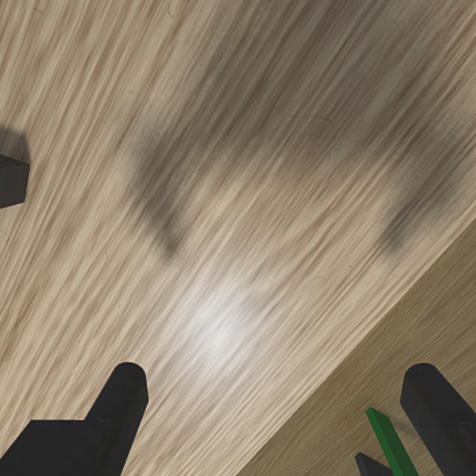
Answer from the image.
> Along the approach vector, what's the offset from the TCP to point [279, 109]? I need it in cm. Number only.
5.1
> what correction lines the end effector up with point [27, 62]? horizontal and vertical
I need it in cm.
left 10.3; up 11.8
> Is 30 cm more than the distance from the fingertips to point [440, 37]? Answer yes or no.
yes
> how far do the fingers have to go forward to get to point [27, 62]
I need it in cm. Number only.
5.1
